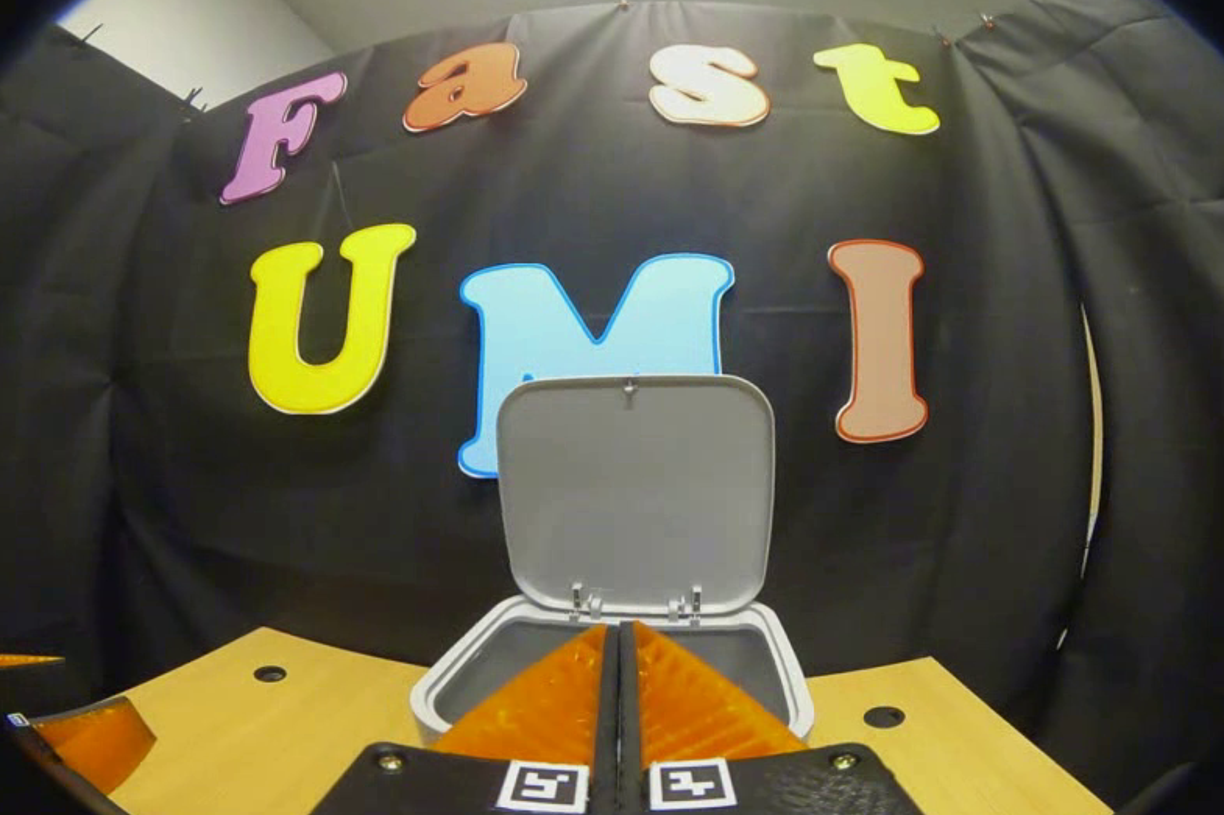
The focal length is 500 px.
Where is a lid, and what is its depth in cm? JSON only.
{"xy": [632, 452], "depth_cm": 32.8}
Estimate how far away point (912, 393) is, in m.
0.585
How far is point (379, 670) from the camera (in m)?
0.604
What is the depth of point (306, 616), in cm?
63.4
